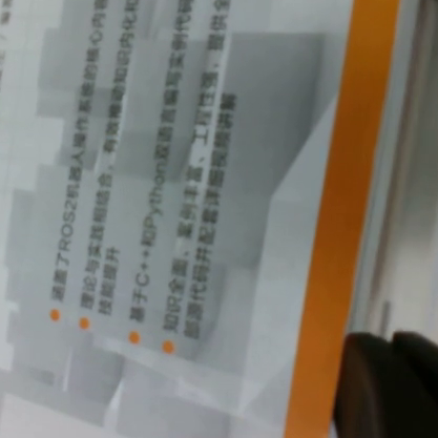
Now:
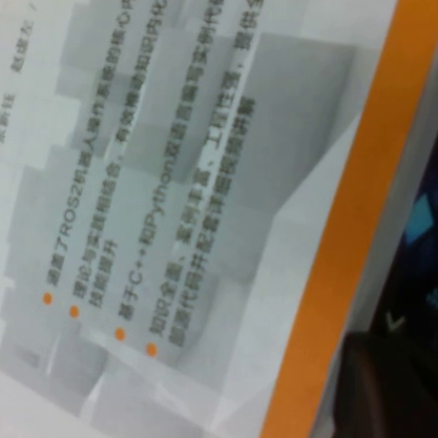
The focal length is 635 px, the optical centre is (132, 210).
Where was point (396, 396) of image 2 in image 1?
on the gripper
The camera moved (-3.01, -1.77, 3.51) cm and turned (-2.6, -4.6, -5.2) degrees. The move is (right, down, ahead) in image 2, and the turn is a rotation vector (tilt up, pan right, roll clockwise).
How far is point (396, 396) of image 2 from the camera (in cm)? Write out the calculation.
In image 1: it moves with the camera, so can't triangulate
Depth ≈ 9.1 cm
